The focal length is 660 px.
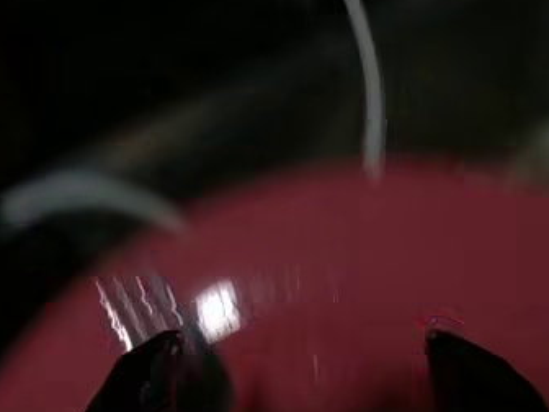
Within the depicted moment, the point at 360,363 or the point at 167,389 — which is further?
the point at 360,363

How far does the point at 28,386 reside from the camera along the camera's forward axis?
0.594 feet

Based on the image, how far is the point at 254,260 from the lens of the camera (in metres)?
0.20

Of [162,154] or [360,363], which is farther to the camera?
[162,154]

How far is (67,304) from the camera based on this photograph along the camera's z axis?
0.19m

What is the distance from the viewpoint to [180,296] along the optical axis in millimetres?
194

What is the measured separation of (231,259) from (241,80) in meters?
0.27

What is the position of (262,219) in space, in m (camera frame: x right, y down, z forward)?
(-0.003, 0.005, 0.199)

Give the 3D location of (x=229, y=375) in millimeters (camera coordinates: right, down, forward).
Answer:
(-12, 49, 183)

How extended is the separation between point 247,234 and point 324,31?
313mm

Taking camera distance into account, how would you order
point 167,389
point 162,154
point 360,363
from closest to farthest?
point 167,389 → point 360,363 → point 162,154

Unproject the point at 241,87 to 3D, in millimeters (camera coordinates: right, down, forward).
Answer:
(-22, -77, 446)

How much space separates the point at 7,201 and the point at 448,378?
29.5cm

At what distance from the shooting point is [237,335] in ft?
0.62

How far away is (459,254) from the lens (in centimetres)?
18.0

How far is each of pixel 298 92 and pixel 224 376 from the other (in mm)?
309

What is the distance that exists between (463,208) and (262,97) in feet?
0.92

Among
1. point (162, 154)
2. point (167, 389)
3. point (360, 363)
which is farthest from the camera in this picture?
point (162, 154)

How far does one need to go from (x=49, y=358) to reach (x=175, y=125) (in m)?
0.26

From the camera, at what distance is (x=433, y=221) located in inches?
7.33

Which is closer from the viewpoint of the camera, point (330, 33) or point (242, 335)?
point (242, 335)

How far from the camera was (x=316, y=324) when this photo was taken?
0.19 metres

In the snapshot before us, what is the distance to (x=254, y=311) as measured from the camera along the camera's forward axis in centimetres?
19.2
